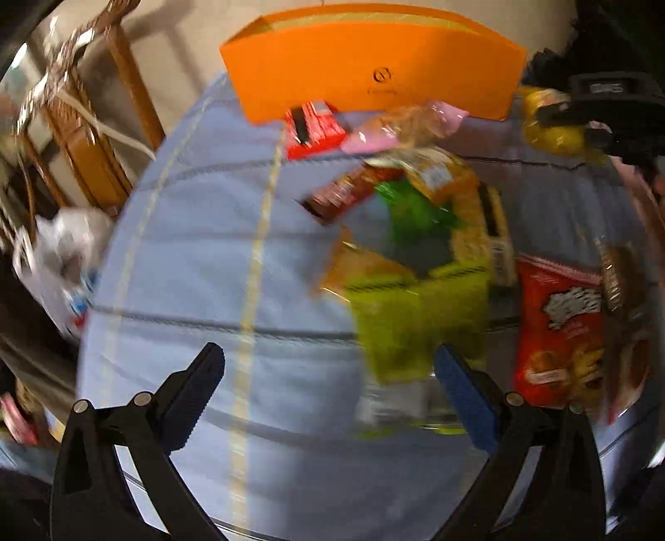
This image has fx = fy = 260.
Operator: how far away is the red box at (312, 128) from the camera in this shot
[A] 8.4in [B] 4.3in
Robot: [A] 8.4in
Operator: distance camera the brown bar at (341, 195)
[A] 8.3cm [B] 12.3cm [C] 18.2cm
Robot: [C] 18.2cm
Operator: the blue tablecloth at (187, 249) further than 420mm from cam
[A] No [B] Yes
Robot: [A] No
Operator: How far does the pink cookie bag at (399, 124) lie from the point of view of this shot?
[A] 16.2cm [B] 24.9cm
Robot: [A] 16.2cm
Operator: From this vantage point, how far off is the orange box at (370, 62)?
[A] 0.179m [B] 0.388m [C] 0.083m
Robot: [A] 0.179m
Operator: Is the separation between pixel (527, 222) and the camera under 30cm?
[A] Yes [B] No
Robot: [A] Yes
